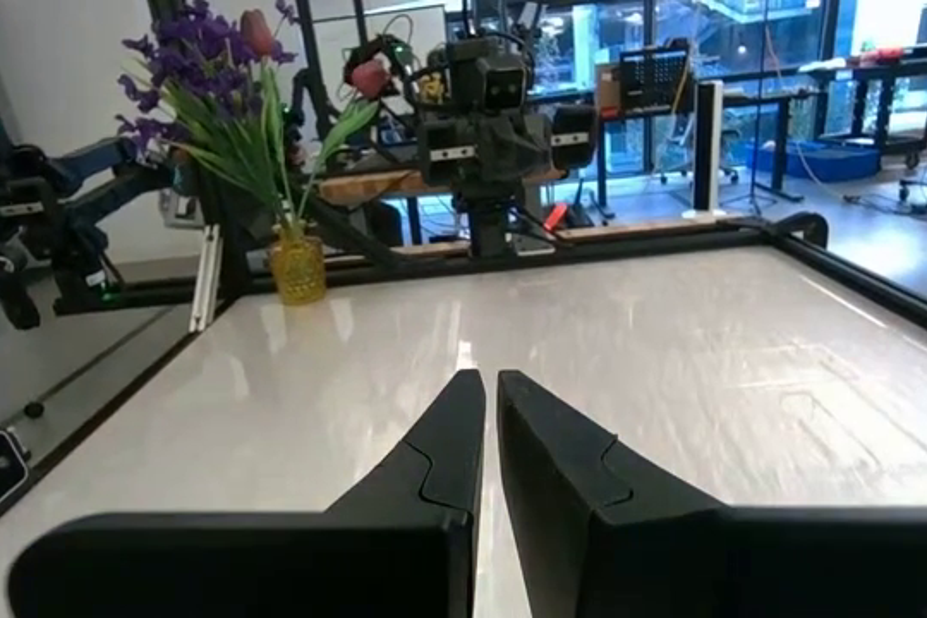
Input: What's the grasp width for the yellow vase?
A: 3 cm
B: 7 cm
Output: B
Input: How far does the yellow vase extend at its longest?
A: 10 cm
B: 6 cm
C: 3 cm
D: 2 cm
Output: A
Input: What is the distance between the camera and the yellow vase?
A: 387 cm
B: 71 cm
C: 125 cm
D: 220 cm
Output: B
